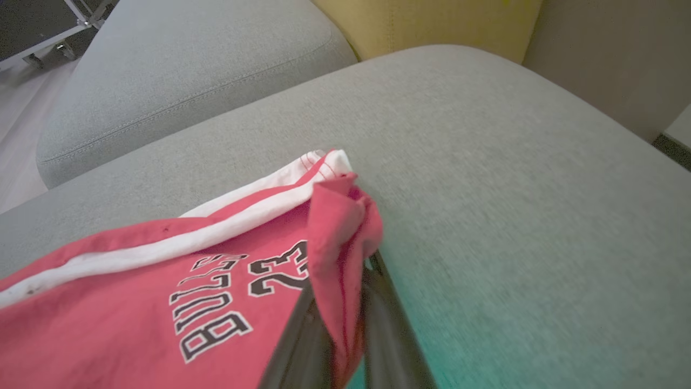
Query: Which is further off, the spot at column 188, row 147 or the spot at column 67, row 261?
Result: the spot at column 188, row 147
Query: Which is further off, the shorts located at column 161, row 281 or the spot at column 485, row 203?
Result: the spot at column 485, row 203
Query: Which is further off, the spot at column 539, row 256 or the spot at column 227, row 48?
Result: the spot at column 227, row 48
Query: How far back from the lens is the spot at column 51, row 306 (cm)?
Result: 11.8 cm
Query: Looking at this photo, what's the depth of the spot at column 146, row 288 (cm)?
Result: 11.7 cm
